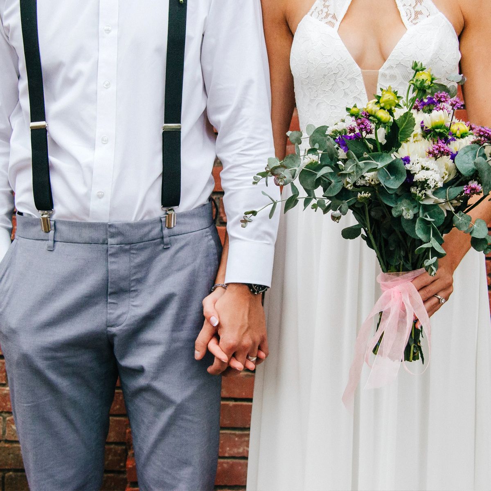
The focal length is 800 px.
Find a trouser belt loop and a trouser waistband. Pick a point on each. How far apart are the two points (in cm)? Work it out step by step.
Trouser belt loop: at (51, 237), depth ≈ 146.7 cm
Trouser waistband: at (115, 228), depth ≈ 145.3 cm
Offset in the image plane ≈ 12.2 cm
Depth offset = 146.7 - 145.3 = 1.4 cm
Straight-line distance = sqrt(offset in the image plane^2 + depth offset^2) = sqrt(12.2^2 + 1.4^2) = 12.3 cm
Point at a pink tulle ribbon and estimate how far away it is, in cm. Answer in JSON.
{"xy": [393, 331], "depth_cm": 140.2}
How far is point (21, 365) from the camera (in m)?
1.474
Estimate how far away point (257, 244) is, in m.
1.493
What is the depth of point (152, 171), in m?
1.473
